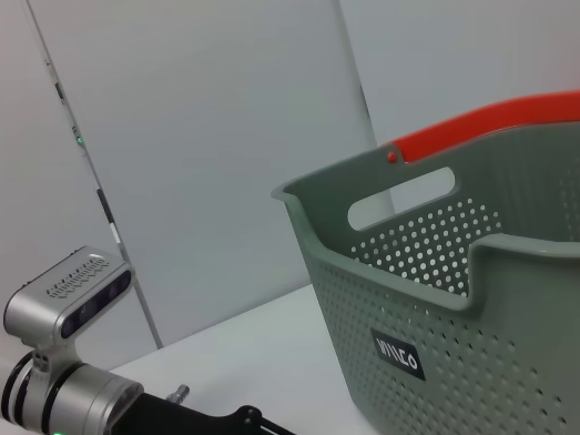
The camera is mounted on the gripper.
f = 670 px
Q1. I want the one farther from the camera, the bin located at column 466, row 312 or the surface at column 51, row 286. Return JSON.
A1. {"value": "surface at column 51, row 286"}

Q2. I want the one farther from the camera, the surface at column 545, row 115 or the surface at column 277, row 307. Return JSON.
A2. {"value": "surface at column 277, row 307"}

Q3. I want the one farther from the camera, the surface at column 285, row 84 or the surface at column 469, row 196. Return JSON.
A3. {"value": "surface at column 285, row 84"}

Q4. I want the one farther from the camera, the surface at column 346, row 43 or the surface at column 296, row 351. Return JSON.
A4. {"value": "surface at column 346, row 43"}

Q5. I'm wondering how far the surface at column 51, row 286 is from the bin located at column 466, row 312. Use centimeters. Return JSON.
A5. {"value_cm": 30.1}

